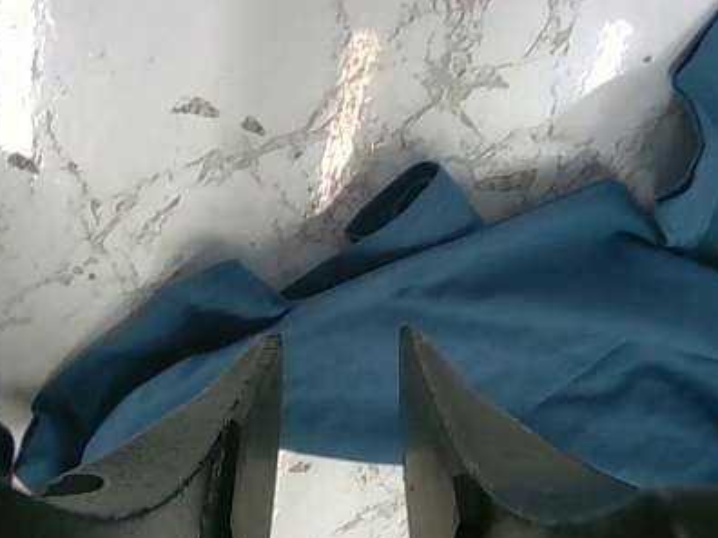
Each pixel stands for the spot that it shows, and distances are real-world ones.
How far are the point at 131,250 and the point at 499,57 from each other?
0.155 m

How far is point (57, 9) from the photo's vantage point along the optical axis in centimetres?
21.9

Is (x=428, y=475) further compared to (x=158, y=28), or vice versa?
(x=158, y=28)

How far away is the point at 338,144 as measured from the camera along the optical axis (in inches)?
10.42

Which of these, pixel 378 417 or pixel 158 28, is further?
pixel 378 417

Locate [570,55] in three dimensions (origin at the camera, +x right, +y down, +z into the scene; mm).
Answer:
(80, -81, 269)

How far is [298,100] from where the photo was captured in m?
0.253

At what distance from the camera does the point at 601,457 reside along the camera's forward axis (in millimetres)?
323

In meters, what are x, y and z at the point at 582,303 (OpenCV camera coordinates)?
(0.089, 0.014, 0.284)

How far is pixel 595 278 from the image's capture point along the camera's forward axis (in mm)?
289

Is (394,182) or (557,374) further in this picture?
(557,374)

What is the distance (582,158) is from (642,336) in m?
0.076

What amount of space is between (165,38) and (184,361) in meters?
0.118

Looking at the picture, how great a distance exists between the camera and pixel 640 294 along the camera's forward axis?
288 millimetres

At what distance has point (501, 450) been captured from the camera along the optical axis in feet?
0.285

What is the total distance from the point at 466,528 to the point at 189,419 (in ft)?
0.142

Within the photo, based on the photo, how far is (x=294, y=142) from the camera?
26.0 centimetres

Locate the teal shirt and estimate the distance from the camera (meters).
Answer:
(572, 334), 0.300 meters
